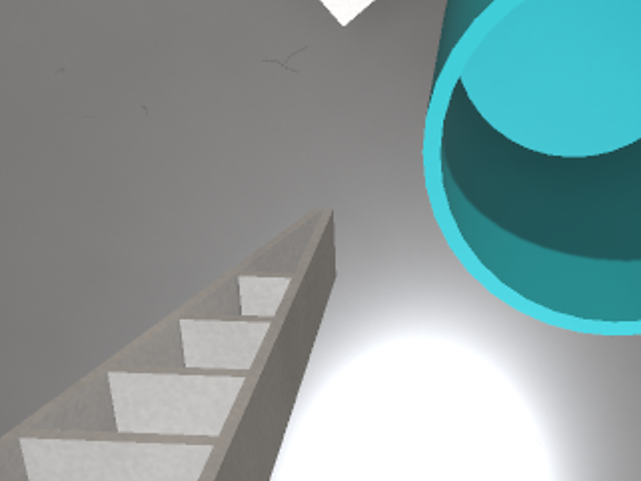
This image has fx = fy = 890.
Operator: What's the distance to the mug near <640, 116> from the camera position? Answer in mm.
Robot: 229 millimetres
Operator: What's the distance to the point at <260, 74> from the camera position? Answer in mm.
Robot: 246 millimetres
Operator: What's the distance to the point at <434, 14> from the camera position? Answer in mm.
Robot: 231 millimetres
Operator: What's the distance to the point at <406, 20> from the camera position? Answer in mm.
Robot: 233 millimetres
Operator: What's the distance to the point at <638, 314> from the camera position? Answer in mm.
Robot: 161 millimetres
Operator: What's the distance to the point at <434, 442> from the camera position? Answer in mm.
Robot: 291 millimetres
